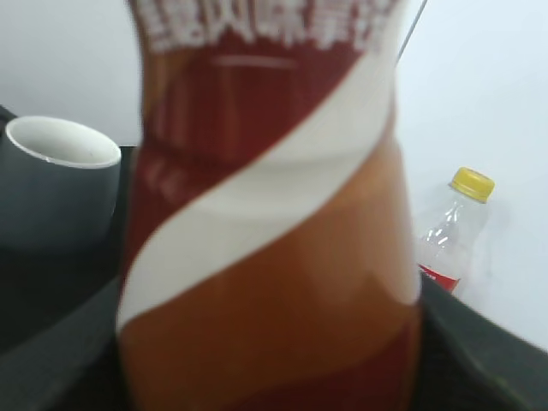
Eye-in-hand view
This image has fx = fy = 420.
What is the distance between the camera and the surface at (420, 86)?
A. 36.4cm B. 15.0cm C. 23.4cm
A
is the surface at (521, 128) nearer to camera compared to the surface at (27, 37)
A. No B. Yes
B
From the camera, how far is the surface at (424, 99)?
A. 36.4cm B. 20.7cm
A
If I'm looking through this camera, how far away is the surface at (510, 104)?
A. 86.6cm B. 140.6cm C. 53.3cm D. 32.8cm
D
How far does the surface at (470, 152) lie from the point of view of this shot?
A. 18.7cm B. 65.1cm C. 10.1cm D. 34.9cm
D
